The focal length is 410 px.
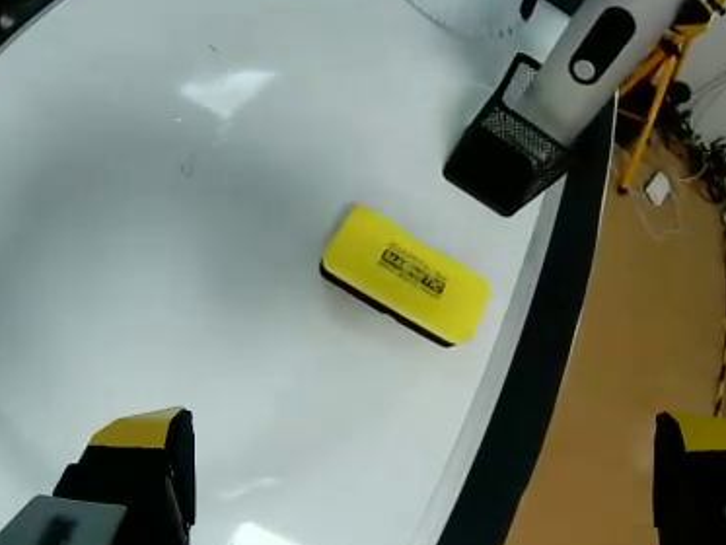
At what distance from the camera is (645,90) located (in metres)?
1.460

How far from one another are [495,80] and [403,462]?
0.374m

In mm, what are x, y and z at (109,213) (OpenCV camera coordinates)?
(-185, -38, 254)

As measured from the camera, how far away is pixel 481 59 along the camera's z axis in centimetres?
39.4

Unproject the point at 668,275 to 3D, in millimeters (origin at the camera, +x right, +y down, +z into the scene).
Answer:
(1336, 38, 1448)

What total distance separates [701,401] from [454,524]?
1.787 meters

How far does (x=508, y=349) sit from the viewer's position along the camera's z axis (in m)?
0.291

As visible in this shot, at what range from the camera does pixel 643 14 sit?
148 millimetres

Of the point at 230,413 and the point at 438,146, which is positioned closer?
the point at 230,413

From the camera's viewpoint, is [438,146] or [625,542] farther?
[625,542]

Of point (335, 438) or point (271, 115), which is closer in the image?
point (335, 438)

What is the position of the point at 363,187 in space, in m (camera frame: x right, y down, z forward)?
(-0.001, -0.064, 0.306)

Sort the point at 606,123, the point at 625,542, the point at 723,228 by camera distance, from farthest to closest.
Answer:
the point at 723,228
the point at 625,542
the point at 606,123

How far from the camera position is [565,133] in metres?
0.244

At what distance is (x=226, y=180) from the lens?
28.2cm

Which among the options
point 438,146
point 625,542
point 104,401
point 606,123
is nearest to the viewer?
point 104,401

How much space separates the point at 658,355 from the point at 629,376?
21.0 cm

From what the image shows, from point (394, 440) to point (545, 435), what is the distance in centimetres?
12.6

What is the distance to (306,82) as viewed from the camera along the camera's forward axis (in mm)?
327

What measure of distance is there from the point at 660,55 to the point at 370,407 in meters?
1.800

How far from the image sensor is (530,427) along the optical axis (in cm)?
27.8

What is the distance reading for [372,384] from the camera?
0.261m

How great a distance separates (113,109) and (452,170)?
293mm
